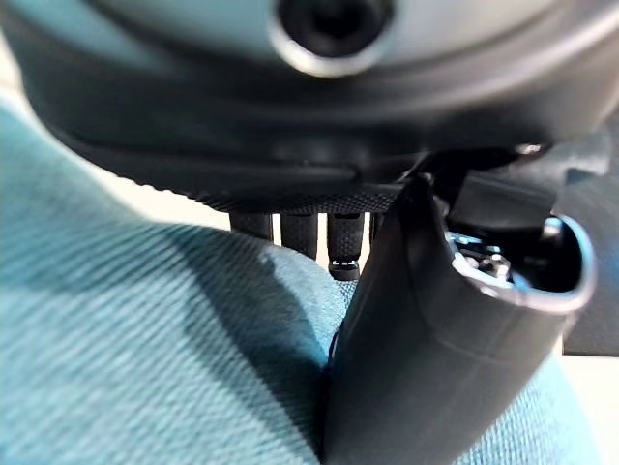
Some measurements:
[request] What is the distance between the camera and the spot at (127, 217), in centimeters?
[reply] 7.8 cm.
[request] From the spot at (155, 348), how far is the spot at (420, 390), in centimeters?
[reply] 5.8 cm.
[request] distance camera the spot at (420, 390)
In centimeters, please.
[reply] 6.6 cm.
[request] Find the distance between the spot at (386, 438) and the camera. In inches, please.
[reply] 3.0 in.
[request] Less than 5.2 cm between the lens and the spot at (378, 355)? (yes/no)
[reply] No.
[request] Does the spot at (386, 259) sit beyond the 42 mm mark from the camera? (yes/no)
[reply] Yes.
